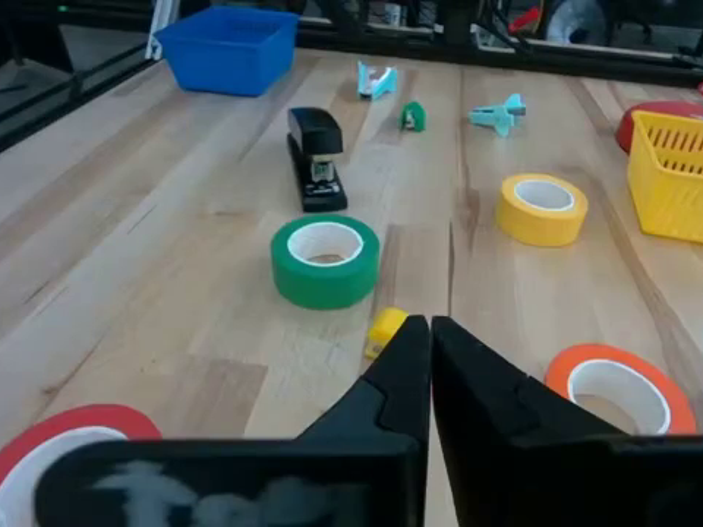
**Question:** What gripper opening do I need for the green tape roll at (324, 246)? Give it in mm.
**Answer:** about 58 millimeters

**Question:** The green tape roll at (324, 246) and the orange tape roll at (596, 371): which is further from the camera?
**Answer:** the green tape roll

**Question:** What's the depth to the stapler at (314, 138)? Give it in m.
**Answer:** about 0.322 meters

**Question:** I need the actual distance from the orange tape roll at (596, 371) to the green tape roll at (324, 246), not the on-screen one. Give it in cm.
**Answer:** about 16.9 centimeters

